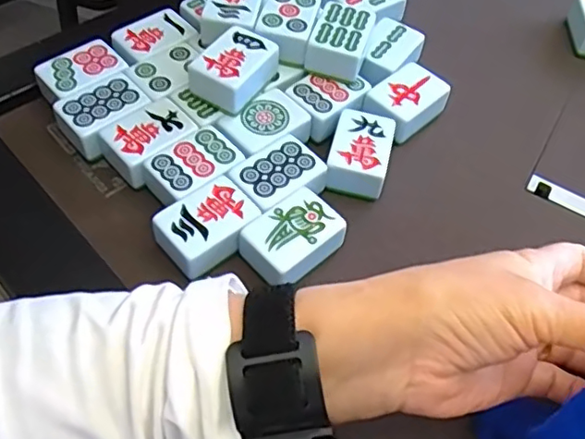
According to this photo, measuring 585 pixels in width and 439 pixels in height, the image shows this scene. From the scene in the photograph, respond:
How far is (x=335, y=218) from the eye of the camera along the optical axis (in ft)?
1.122

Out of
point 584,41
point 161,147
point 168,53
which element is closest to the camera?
point 161,147

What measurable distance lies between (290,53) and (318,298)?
21.2cm

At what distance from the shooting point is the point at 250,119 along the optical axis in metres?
0.381

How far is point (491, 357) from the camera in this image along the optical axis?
226 millimetres

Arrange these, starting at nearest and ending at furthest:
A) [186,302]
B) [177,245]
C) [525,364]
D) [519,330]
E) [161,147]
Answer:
1. [519,330]
2. [186,302]
3. [525,364]
4. [177,245]
5. [161,147]

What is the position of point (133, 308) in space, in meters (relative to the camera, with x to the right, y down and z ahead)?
(-0.066, 0.037, 0.248)

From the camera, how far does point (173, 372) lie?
231mm

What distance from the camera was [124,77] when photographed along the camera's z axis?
0.392 metres

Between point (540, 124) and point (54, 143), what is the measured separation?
1.114ft

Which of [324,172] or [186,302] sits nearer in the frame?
[186,302]

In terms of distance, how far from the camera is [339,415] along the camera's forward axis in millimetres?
241

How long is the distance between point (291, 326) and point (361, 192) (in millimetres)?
160

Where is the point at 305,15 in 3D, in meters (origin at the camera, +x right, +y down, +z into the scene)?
(0.009, -0.140, 0.404)

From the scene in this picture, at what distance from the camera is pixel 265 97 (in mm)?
394

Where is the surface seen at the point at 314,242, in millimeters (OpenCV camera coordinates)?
(12, 13, 331)

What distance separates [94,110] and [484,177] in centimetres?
26.0

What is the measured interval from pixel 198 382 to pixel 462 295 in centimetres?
10.6

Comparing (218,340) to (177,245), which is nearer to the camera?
(218,340)

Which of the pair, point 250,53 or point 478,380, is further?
point 250,53

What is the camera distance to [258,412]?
0.226 metres

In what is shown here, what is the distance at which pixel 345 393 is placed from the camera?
0.237 meters

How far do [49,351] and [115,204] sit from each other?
0.147 m
